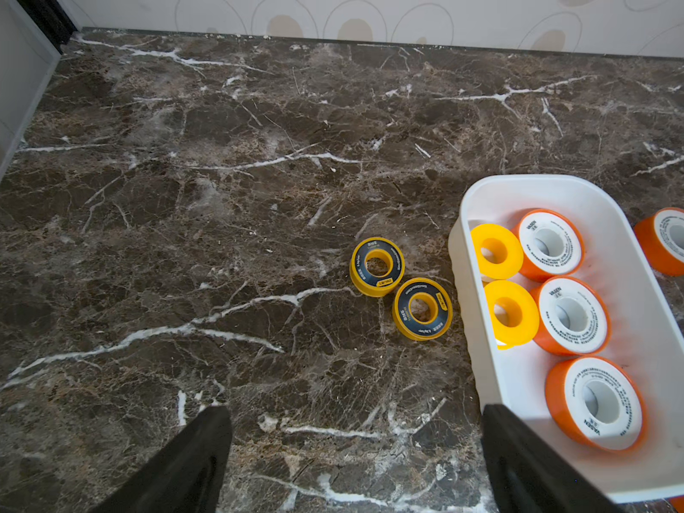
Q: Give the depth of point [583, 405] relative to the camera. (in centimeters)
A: 23.8
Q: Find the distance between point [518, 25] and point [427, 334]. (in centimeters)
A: 50.7
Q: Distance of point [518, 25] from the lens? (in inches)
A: 17.9
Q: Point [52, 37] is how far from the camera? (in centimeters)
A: 43.5
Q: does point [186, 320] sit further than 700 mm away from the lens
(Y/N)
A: N
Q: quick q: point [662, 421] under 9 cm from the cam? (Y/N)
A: N
